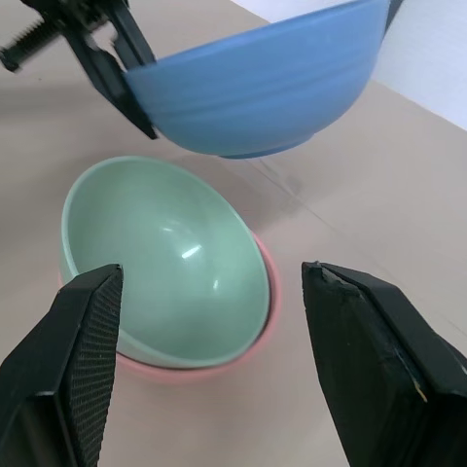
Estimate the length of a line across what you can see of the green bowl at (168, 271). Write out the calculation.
Physical span ≈ 13.5 cm
Edge pixels: (90, 168), (237, 361)
Apparent span = √((237 - 90)² + (361 - 168)²) = 243 px
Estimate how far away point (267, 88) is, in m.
0.17
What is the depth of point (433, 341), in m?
0.06
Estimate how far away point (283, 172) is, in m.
0.41
